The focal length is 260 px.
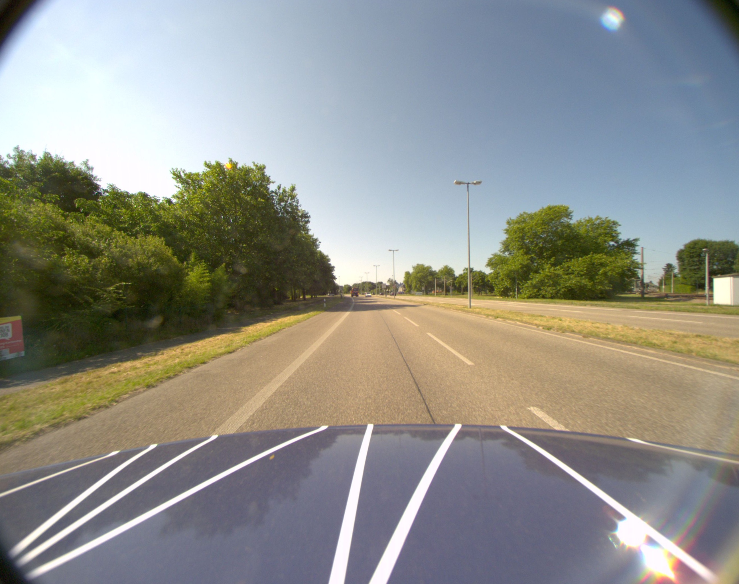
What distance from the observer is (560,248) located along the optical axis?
138 feet

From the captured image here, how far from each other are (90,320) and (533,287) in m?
48.3

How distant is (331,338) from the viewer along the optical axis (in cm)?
968

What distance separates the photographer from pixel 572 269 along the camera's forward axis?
3996 centimetres

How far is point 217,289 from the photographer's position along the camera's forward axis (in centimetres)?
1796

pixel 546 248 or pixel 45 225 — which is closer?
pixel 45 225

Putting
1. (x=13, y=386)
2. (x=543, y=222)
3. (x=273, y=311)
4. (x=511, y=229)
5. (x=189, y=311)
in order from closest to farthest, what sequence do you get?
(x=13, y=386) < (x=189, y=311) < (x=273, y=311) < (x=543, y=222) < (x=511, y=229)

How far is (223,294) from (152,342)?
6.54m

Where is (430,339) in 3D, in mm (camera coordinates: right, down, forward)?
(2015, 1490, 8719)

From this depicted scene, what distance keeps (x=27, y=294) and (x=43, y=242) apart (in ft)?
8.11

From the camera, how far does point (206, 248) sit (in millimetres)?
24158

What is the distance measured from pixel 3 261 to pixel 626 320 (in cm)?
2574

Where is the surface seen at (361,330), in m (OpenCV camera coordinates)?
(-0.41, 1.54, 11.39)

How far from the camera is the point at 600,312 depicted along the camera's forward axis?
17.1 m

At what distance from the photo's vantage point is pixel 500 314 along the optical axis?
1593cm

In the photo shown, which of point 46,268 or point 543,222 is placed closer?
point 46,268

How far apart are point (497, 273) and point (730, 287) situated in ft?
92.9

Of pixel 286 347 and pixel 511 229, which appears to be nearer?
pixel 286 347

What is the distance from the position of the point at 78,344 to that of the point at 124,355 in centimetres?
134

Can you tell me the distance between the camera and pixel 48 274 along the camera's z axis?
9.70m

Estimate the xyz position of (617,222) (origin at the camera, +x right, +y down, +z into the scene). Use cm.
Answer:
(4821, -1410, 5076)

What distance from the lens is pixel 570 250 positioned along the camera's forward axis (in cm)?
4195

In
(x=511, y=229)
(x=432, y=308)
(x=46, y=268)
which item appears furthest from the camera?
(x=511, y=229)
